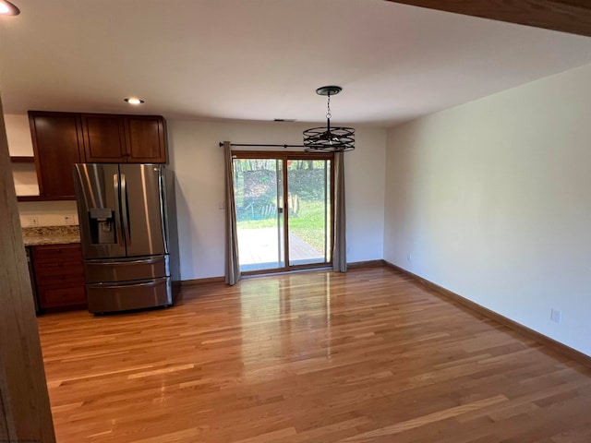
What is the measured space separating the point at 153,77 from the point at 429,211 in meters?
3.80

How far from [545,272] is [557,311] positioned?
36cm

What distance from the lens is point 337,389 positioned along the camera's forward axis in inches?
89.4

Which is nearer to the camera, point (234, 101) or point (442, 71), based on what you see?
point (442, 71)

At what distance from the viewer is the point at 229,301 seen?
3986mm

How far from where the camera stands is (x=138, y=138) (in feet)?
12.6

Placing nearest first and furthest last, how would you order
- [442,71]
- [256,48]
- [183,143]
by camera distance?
[256,48]
[442,71]
[183,143]

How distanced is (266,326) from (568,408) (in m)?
2.52

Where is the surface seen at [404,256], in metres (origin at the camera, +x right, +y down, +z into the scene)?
(1.83, 0.58, 5.02)

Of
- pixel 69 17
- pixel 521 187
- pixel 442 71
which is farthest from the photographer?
pixel 521 187

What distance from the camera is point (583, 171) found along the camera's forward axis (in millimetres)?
2492

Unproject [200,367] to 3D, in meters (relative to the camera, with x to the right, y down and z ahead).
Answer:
(-0.81, 1.26, 2.55)

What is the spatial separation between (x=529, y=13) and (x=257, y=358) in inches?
111

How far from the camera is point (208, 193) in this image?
4.55m

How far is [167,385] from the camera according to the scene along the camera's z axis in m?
2.34

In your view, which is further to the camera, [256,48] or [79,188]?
[79,188]

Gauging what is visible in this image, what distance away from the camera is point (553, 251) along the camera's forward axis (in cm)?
274

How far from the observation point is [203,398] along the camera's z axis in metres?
2.20

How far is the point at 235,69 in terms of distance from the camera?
2381 mm

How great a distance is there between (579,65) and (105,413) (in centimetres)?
449

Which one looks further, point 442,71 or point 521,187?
point 521,187

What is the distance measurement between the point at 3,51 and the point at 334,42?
220 cm

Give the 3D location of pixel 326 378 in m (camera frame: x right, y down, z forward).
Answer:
(0.25, 1.26, 2.38)
